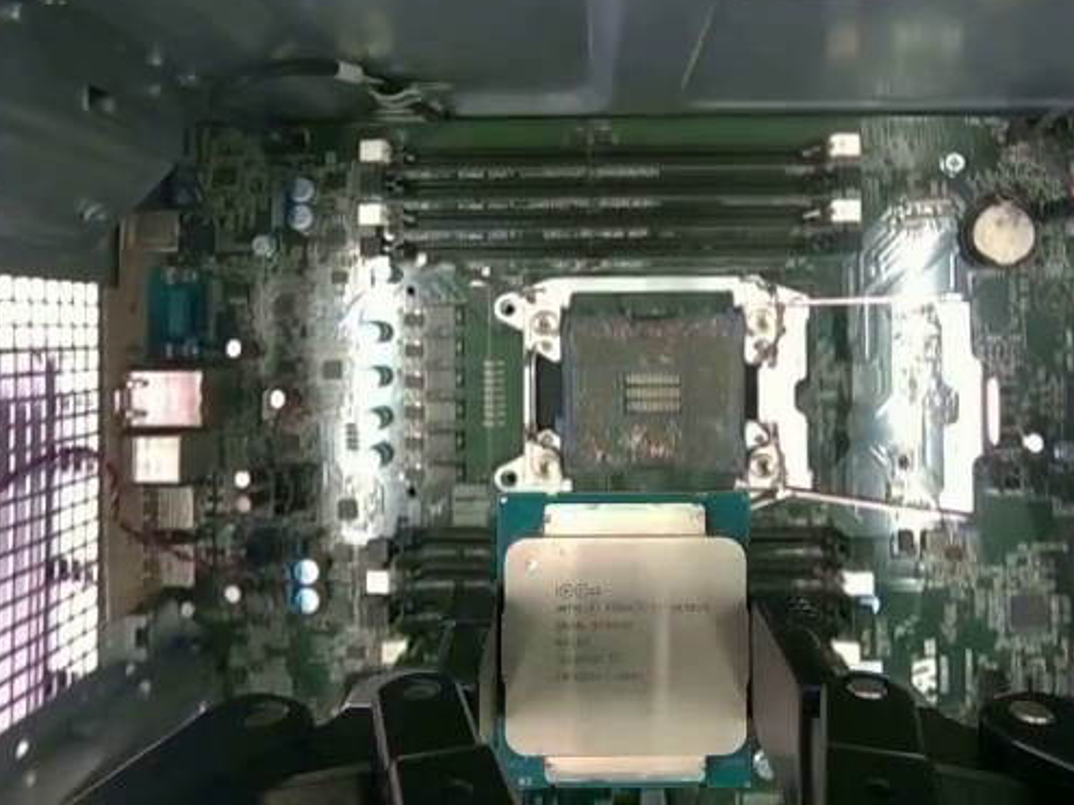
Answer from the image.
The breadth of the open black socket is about 3 inches.
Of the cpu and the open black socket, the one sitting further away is the open black socket.
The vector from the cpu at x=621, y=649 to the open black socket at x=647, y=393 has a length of 5 inches.
